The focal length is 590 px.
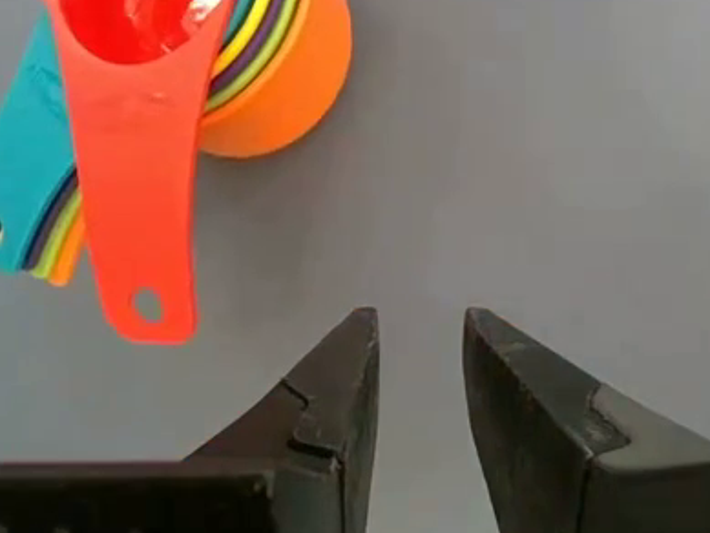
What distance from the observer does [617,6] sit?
0.203 m

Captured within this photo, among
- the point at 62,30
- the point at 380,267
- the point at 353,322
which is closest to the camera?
the point at 353,322

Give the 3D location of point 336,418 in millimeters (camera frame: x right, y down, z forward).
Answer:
(-2, 17, 67)

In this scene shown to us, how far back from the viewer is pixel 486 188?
212 mm

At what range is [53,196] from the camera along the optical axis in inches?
6.90

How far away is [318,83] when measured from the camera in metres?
0.192

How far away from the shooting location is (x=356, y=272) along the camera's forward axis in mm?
226

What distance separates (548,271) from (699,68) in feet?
0.279

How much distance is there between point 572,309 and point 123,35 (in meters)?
0.167

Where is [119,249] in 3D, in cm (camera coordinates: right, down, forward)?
(-6.4, -0.5, 16.5)

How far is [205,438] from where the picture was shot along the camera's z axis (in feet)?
0.793

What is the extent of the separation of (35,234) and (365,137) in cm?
11.9

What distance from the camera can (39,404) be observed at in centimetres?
27.2

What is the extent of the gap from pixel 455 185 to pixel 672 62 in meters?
0.085

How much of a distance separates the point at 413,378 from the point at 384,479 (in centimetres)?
3.7

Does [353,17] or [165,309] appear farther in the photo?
[353,17]

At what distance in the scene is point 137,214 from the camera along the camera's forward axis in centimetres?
16.2

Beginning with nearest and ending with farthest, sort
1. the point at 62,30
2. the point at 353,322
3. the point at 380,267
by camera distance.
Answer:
the point at 353,322, the point at 62,30, the point at 380,267

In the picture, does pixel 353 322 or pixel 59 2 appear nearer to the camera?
pixel 353 322

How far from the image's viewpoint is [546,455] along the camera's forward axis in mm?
68

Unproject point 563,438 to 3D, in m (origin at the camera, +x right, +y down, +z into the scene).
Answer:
(0.023, 0.019, 0.064)

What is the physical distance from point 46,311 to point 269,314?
0.114m
